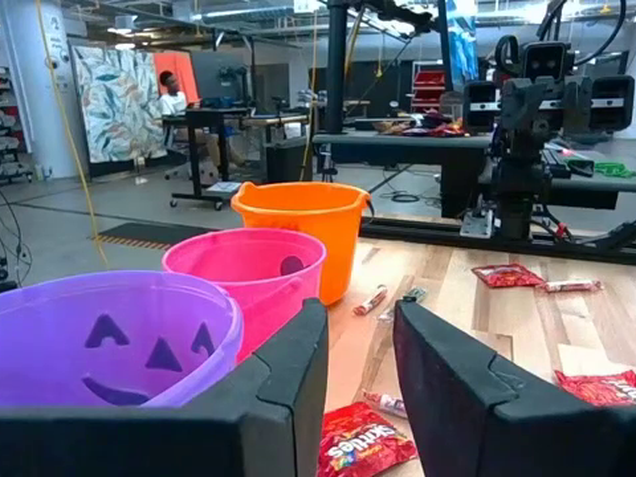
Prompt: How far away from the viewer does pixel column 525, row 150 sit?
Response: 637 mm

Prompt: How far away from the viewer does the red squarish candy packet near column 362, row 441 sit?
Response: 306 mm

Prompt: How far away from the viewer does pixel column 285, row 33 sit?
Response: 5348 mm

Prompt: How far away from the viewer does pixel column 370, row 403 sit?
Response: 360 mm

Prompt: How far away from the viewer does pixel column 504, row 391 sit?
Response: 61 mm

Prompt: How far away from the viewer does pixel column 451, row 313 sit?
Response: 509 mm

